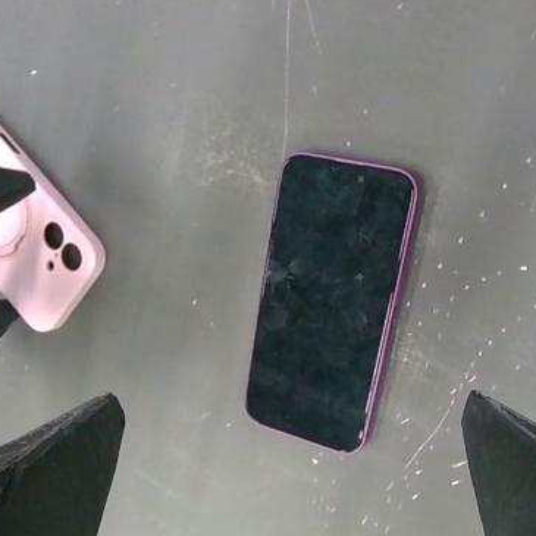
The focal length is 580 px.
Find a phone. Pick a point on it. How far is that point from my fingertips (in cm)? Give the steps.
Where the fingertips would meet: pixel (292, 407), depth: about 14.9 cm
Phone: pixel (344, 213), depth: about 27.7 cm
Ahead = object depth - fingertip depth = 27.7 - 14.9 = 12.8 cm
Right of the fingertips: about 2.2 cm
Down from the fingertips: about -7.6 cm
Distance = sqrt(ahead^2 + right^2 + down^2) = sqrt(12.8^2 + 2.2^2 + (-7.6)^2) = 15.0 cm
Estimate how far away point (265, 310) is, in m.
0.30
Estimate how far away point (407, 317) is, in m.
0.28
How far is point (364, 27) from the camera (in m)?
0.27
